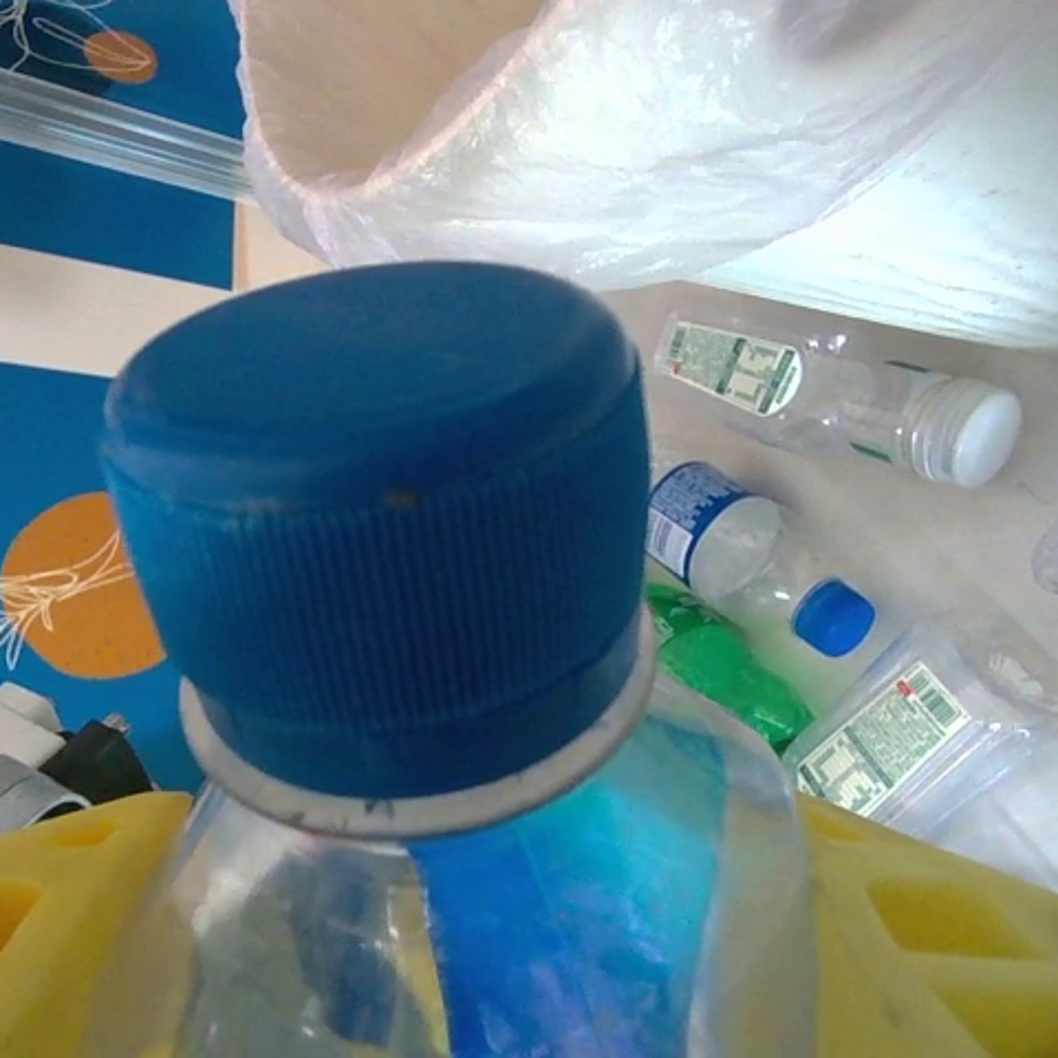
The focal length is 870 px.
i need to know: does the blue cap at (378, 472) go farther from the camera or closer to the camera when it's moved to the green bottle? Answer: farther
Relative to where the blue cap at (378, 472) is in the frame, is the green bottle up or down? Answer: down
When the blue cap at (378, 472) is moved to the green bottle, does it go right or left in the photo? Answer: right
